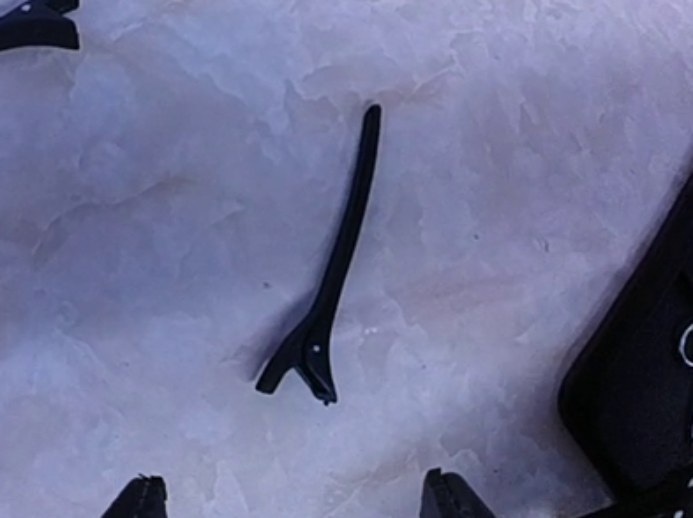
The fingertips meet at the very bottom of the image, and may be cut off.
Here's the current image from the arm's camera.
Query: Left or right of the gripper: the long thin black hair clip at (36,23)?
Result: Left.
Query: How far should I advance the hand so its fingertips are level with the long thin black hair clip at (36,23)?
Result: 0.143 m.
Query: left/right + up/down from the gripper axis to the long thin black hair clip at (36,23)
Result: 0.088 m to the left, 0.053 m up.
